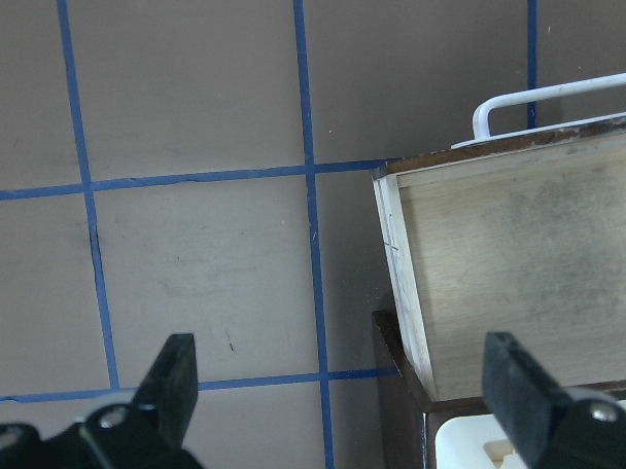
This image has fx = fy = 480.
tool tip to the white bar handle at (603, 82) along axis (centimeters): 24.2
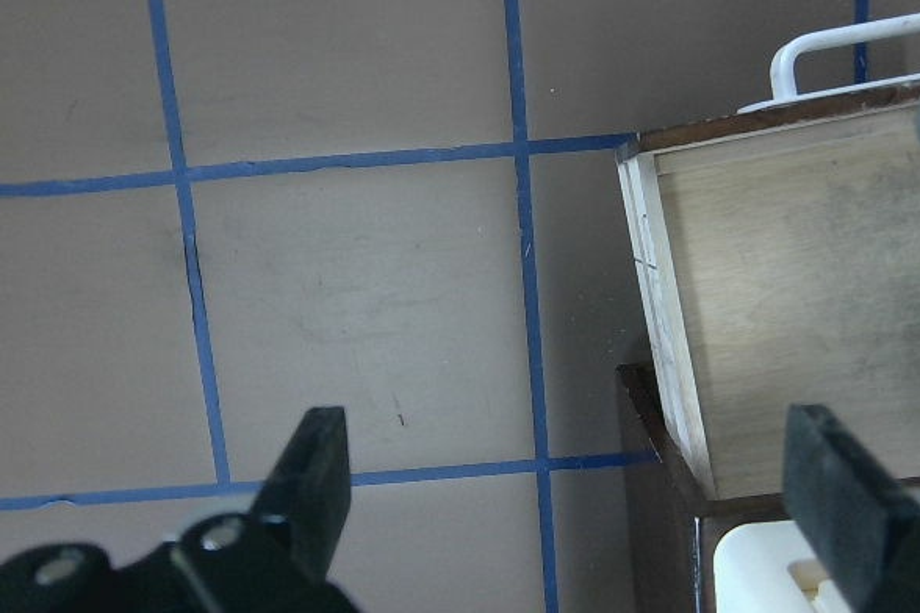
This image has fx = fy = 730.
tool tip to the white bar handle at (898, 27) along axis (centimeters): 23.7
